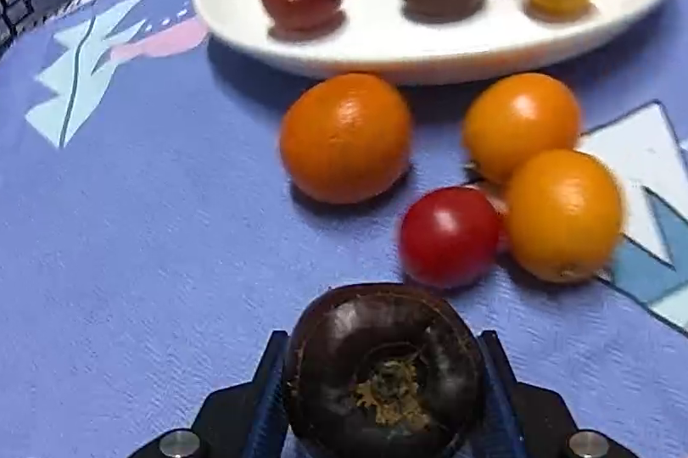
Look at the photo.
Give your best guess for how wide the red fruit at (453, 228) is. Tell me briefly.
About 2.8 cm, judging by the image.
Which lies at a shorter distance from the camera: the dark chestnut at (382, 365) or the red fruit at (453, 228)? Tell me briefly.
The dark chestnut is closer to the camera.
